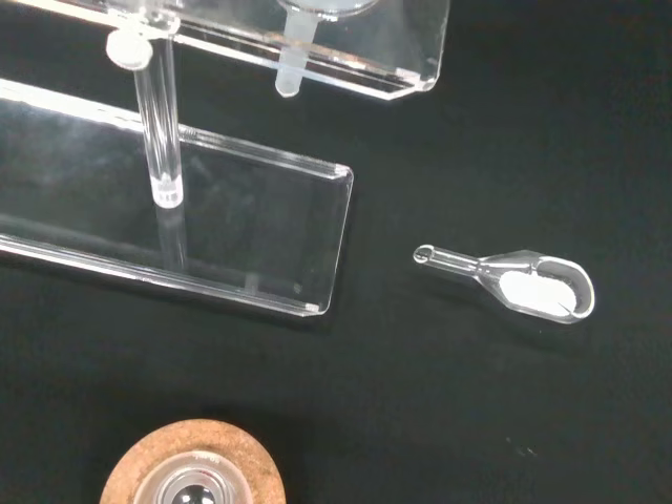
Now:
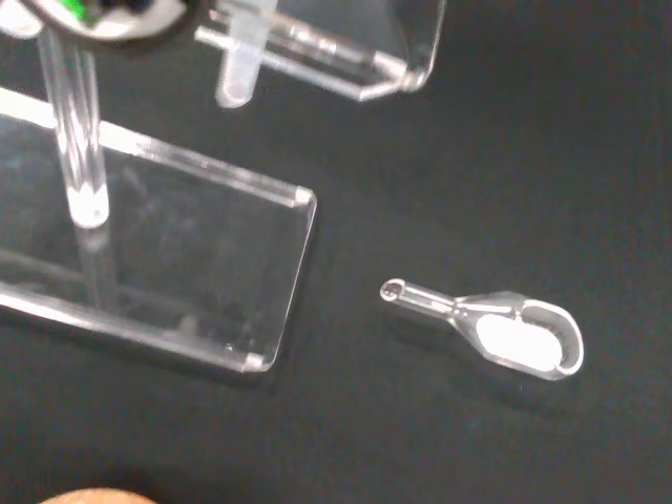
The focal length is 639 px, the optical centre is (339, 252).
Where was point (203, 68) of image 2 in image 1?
[251, 65]
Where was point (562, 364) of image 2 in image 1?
[576, 310]
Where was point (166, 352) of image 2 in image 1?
[237, 309]
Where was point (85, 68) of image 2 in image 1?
[170, 82]
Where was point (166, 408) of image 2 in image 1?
[240, 354]
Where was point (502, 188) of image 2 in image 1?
[520, 157]
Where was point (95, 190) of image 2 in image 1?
[173, 178]
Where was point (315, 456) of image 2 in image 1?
[364, 390]
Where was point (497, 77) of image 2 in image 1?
[513, 54]
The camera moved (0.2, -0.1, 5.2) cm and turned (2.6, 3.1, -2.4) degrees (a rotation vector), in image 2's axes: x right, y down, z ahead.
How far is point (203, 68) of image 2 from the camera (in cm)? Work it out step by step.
Same point in image 1: (251, 65)
Lens distortion: small
Without the rotation = (251, 65) rotated by (-2.6, -3.1, 2.4) degrees = (224, 90)
Shift in y = 90 - 68 = 22 px
Pixels from centre = 90 - 252 = -162 px
Depth = (focal length · move down - pixels from centre · move ahead) / shift = (639 · (-0.1) - (-162) · 5.2) / 22 = (-63.9 - (-842.4)) / 22 = 778.5 / 22 = 35.4 cm
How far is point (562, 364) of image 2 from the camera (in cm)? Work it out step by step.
Same point in image 1: (576, 310)
Lens distortion: small
Without the rotation = (576, 310) rotated by (-2.6, -3.1, 2.4) degrees = (535, 347)
Shift in x = 535 - 562 = -27 px
Pixels from centre = 535 - 339 = 196 px
Depth = (focal length · move right - pixels from centre · move ahead) / shift = (639 · 0.2 - 196 · 5.2) / (-27) = (127.8 - 1019.2) / (-27) = -891.4 / (-27) = 33.0 cm
